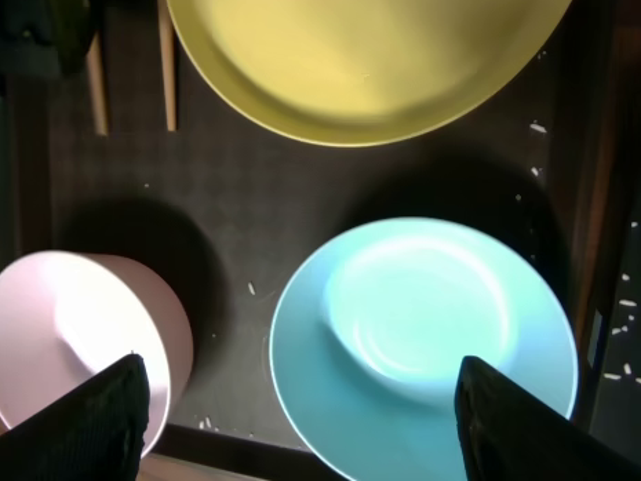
For reaching the round yellow plate at (350, 65), does the light-blue bowl at (412, 295) go up or down in the picture?
Answer:
up
Which horizontal direction, as seen in the wrist camera image, should the round yellow plate at (350, 65) be moved so it's aligned with the gripper?
Answer:
left
In the camera image, which side of the gripper is the light-blue bowl at (412, 295) on: left or right?
Answer:
right
